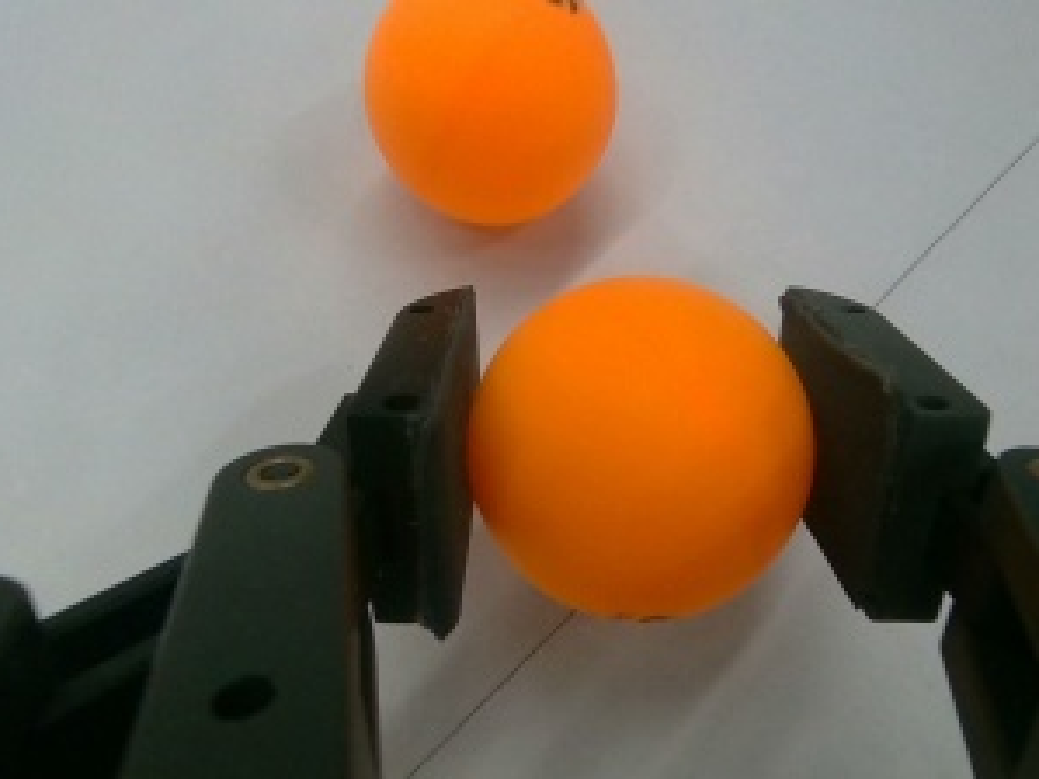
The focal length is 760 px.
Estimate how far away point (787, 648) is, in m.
0.11
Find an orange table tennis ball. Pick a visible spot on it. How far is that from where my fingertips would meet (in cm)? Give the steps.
Where the fingertips would meet: pixel (613, 384), depth ≈ 10.8 cm
Orange table tennis ball: pixel (491, 78), depth ≈ 10.6 cm
Forward = object depth - fingertip depth = 10.6 - 10.8 = -0.2 cm
Right of the fingertips ≈ -1.7 cm
Down from the fingertips ≈ -4.3 cm
Total distance = sqrt(forward^2 + right^2 + down^2) = sqrt((-0.2)^2 + (-1.7)^2 + (-4.3)^2) = 4.6 cm
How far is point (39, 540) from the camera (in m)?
0.11
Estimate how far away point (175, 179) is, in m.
0.14
